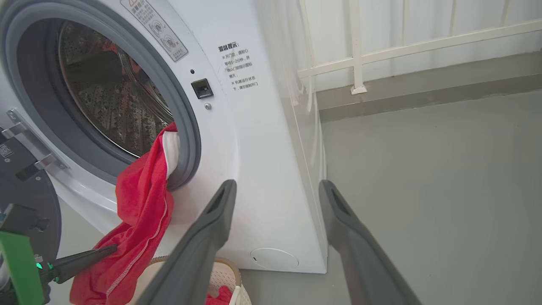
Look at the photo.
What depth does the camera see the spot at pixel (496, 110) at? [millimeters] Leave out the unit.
701
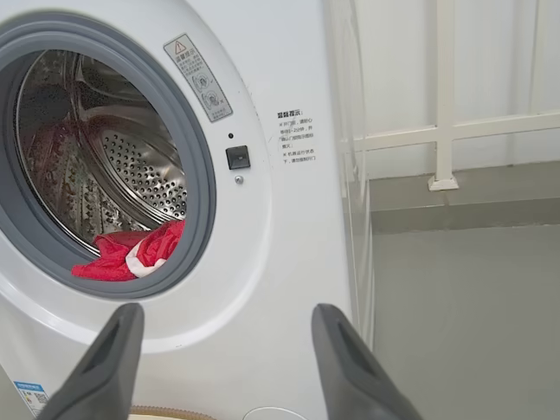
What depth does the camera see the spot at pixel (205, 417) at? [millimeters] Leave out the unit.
511
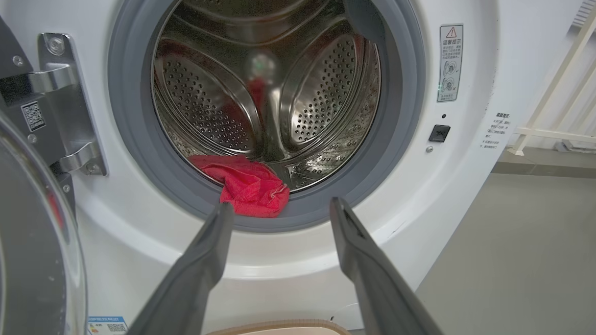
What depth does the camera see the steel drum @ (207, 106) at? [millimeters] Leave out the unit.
582
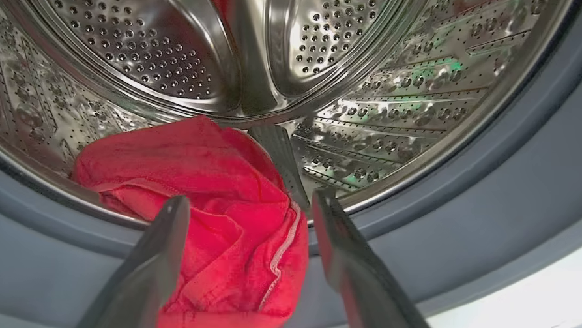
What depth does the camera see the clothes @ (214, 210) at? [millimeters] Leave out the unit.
199
